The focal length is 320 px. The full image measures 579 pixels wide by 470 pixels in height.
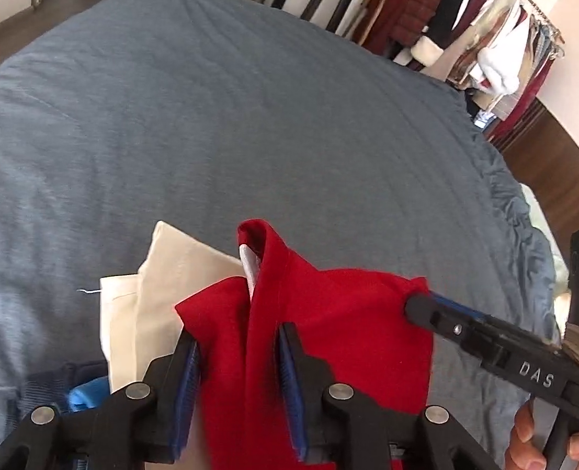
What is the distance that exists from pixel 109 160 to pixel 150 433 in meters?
0.37

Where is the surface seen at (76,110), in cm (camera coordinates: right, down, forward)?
(-29.4, -18.5, 36.4)

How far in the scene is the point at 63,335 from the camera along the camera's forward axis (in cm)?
22.4

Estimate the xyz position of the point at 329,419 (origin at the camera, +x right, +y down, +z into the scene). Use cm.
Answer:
(1.2, 4.7, 7.4)

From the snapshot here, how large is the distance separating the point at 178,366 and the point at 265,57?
0.77m

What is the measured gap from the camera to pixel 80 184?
311 mm

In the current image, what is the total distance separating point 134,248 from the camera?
12.00 inches

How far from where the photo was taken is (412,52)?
1131mm

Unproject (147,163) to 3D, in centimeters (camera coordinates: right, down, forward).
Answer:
(-17.4, -9.1, 36.9)

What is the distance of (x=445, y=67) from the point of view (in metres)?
1.21

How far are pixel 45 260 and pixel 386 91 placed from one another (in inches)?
39.44

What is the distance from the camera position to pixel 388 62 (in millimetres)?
1187

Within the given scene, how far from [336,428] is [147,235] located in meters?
0.30

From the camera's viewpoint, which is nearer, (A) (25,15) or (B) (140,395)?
(B) (140,395)

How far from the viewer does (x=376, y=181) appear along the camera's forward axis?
1.919 ft

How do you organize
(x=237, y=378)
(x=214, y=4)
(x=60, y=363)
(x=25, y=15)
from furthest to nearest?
1. (x=25, y=15)
2. (x=214, y=4)
3. (x=60, y=363)
4. (x=237, y=378)

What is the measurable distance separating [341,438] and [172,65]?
626mm

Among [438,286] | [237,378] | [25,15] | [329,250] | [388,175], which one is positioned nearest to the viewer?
[237,378]

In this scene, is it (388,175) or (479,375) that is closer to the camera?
(479,375)

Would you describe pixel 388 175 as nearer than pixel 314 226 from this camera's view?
No

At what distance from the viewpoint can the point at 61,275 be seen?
252mm

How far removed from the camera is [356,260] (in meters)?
0.44
